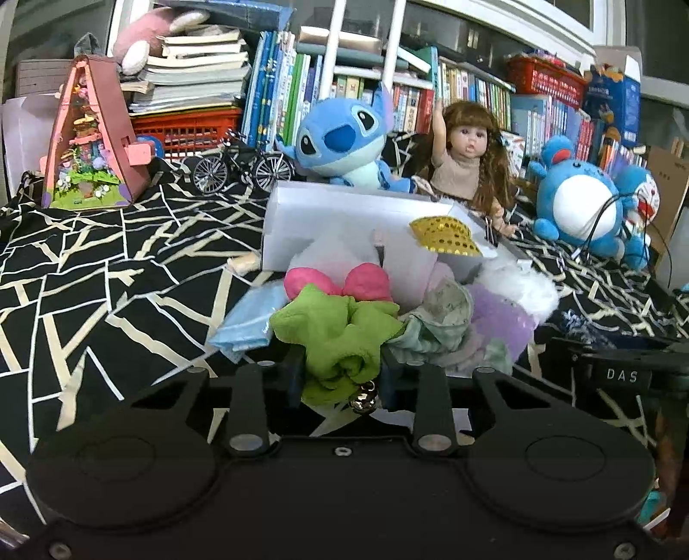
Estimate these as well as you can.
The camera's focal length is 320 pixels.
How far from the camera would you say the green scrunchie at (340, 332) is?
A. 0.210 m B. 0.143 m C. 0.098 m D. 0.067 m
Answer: B
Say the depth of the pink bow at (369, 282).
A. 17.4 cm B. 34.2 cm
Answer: A
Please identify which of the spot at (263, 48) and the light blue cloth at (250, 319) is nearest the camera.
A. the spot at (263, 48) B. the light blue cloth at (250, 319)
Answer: B
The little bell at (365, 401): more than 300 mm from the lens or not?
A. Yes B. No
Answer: B
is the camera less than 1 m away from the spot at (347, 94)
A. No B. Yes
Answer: B
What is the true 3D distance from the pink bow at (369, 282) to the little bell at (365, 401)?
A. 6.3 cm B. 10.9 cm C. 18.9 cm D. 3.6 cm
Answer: A
